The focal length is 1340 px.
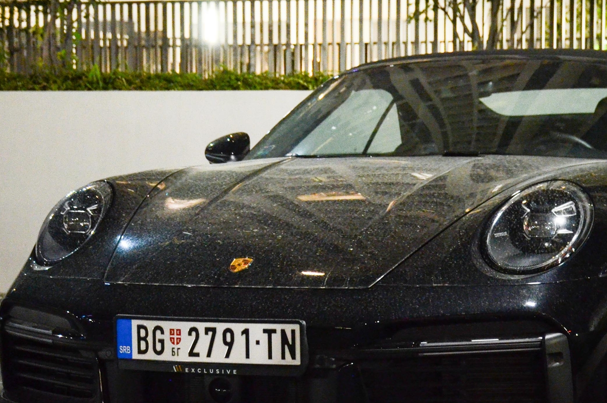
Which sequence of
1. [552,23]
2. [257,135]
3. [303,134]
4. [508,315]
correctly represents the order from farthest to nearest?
1. [552,23]
2. [257,135]
3. [303,134]
4. [508,315]

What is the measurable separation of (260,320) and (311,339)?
5.4 inches

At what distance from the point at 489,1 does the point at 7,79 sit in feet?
14.0

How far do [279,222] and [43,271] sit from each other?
0.70m

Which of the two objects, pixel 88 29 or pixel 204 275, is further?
pixel 88 29

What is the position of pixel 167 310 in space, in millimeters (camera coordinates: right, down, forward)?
(-346, 279, 3447)

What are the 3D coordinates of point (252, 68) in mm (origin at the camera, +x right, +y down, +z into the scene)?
(-420, -1111, 11340)

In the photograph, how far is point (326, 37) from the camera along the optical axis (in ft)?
36.9

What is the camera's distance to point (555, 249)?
3.42 meters

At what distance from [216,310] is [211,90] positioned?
6058mm

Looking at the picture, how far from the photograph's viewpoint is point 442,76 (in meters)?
4.85

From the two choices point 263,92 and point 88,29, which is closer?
point 263,92

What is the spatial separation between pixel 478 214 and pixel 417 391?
53cm

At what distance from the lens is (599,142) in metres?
4.32

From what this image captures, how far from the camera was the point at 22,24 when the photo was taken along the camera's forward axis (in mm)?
12172

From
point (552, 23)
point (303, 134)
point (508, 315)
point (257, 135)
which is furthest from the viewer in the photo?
point (552, 23)

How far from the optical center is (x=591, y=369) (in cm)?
333

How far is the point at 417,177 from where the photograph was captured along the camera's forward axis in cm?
393

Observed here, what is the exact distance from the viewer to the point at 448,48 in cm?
1189

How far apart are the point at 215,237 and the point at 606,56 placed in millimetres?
1846

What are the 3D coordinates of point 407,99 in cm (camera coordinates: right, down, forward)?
(37, -36, 475)

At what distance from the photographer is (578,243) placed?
3.44 metres

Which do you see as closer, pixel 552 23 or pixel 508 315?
pixel 508 315
